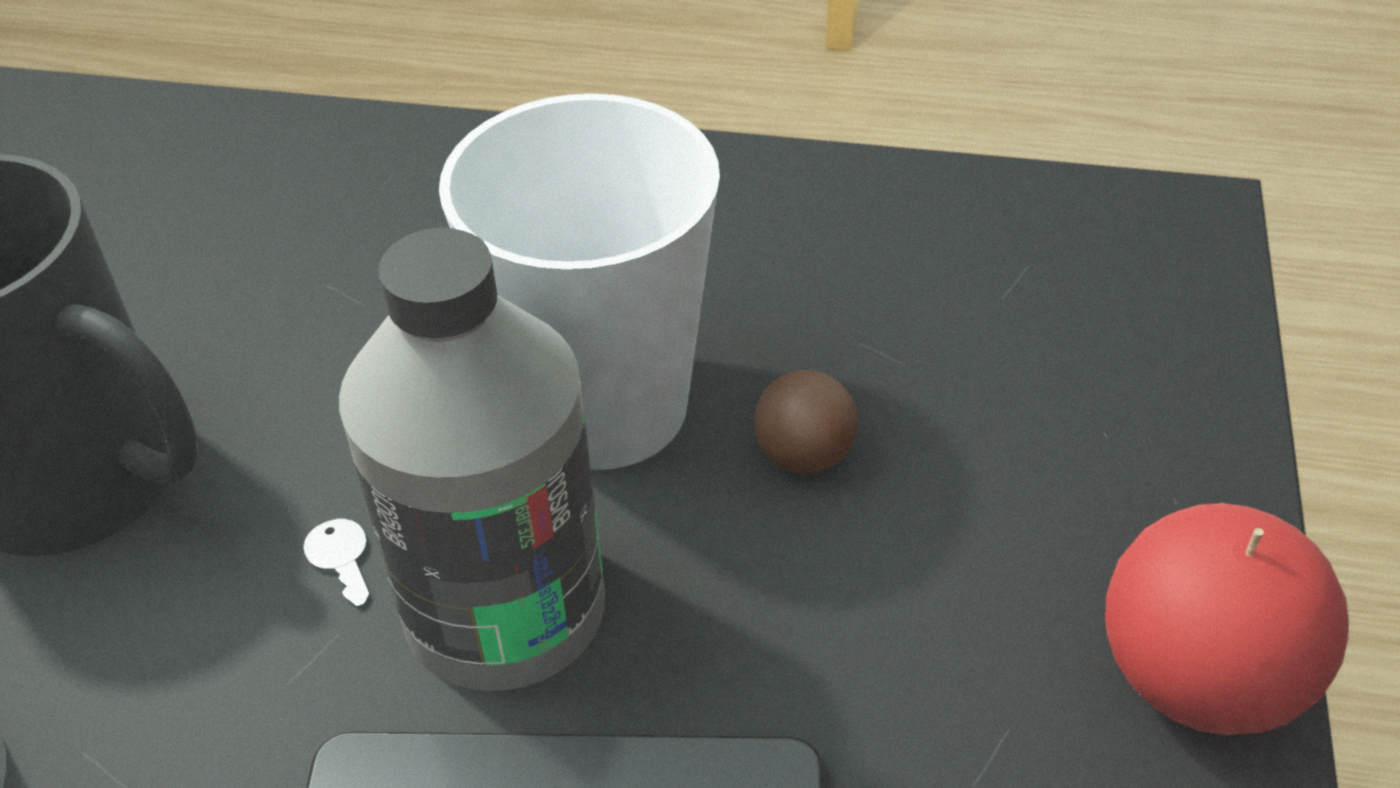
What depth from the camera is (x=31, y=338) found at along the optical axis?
1.517ft

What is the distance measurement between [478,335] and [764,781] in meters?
0.162

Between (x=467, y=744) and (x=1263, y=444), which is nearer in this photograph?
(x=467, y=744)

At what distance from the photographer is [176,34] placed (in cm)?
187.6

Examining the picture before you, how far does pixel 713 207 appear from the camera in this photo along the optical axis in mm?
484

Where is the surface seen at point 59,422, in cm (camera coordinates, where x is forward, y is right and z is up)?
(48.7, -21.1, -0.9)

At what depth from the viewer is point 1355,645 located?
1.209 meters

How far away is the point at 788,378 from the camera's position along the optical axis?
20.72 inches

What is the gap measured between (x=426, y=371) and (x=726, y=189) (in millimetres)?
285

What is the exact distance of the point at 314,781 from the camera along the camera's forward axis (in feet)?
1.478

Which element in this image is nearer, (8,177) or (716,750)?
(716,750)

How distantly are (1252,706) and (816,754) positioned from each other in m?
0.128

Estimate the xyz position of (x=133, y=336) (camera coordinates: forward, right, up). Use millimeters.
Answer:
(464, -178, 18)

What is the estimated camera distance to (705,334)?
0.593 metres

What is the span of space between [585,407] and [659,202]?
8.0cm

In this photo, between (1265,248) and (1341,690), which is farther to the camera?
(1341,690)

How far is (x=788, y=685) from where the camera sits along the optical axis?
480mm
